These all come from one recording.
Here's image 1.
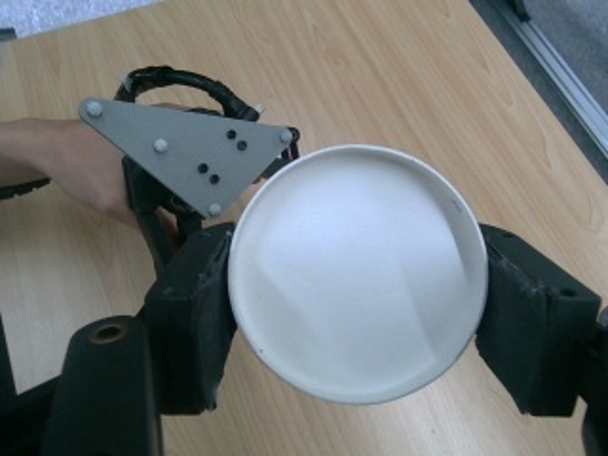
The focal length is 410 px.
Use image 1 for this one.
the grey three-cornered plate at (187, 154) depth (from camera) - 0.182 m.
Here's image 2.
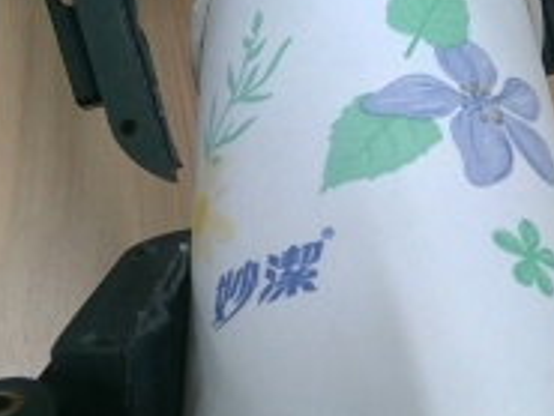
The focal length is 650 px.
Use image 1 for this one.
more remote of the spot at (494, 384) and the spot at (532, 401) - The spot at (494, 384).
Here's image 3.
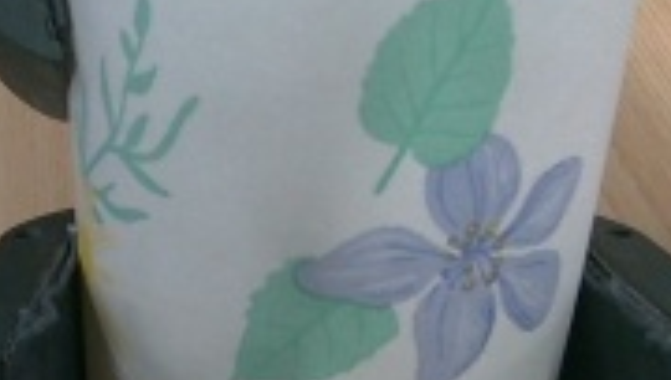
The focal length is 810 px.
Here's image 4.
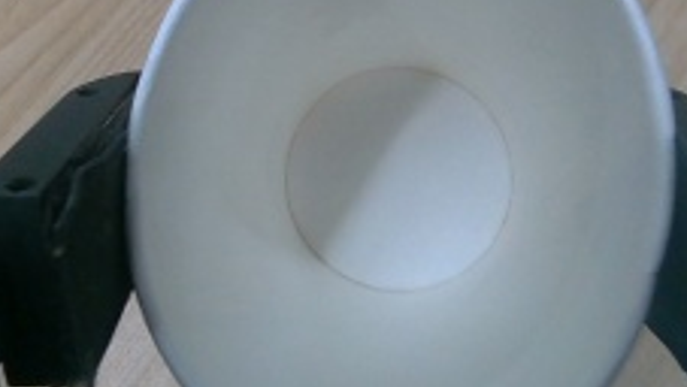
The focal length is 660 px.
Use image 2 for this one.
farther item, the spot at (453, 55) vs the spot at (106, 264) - The spot at (106, 264).
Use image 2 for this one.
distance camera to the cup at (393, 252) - 0.069 m.
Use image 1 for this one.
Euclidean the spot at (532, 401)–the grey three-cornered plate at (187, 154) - 0.156 m.
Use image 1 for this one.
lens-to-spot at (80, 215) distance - 0.400 m.
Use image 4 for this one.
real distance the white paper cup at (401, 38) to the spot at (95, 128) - 0.059 m.
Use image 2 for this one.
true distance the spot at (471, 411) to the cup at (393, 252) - 0.018 m.
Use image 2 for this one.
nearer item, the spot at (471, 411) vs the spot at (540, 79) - The spot at (471, 411).
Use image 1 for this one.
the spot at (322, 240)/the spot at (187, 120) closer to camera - The spot at (322, 240).
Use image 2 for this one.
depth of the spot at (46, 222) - 0.242 m.
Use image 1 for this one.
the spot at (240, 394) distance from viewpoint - 0.349 m.
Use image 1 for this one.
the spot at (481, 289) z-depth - 0.085 m.
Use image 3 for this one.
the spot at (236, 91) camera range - 0.065 m.
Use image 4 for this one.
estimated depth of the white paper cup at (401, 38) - 0.119 m.
